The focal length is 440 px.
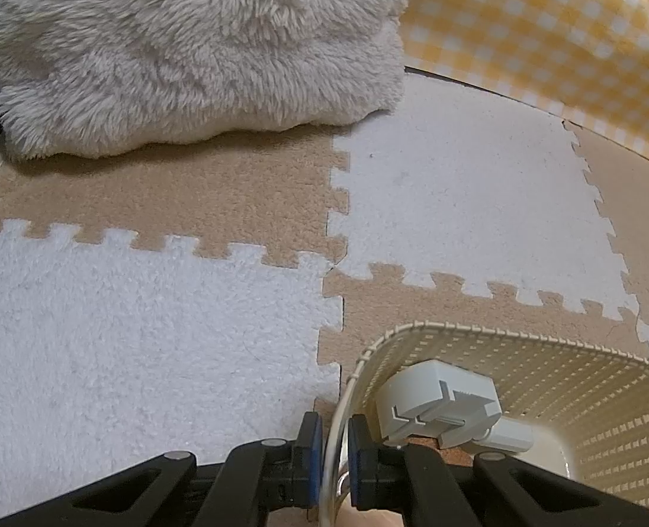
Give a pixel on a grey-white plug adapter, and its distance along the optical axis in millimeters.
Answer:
(442, 403), 192 millimeters

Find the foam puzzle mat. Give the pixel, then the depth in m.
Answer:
(102, 339), 0.245 m

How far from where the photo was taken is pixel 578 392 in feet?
0.730

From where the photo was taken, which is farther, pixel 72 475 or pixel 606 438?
pixel 606 438

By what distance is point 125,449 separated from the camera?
212 mm

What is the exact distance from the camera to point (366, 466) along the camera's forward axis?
9.7 centimetres

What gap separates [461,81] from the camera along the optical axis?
47.9 centimetres

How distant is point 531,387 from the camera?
22.4cm

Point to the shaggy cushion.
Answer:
(195,13)

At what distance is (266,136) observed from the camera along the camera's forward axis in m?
0.367

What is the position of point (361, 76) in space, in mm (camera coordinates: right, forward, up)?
(29, 333, 152)

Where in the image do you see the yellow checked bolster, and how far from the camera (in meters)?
(576, 25), 0.370 meters

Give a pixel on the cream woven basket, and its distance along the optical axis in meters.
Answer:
(617, 398), 0.210 meters

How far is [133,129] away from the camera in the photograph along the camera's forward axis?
0.960 ft

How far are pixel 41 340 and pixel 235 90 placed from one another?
0.213m

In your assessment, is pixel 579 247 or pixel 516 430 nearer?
pixel 516 430

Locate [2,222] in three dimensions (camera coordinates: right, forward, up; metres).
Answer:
(-0.250, 0.277, 0.041)

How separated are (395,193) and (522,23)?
0.844ft

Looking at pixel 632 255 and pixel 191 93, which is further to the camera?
pixel 632 255

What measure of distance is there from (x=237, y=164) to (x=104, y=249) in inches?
4.85

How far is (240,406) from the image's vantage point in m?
0.239

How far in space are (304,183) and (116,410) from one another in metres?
0.214
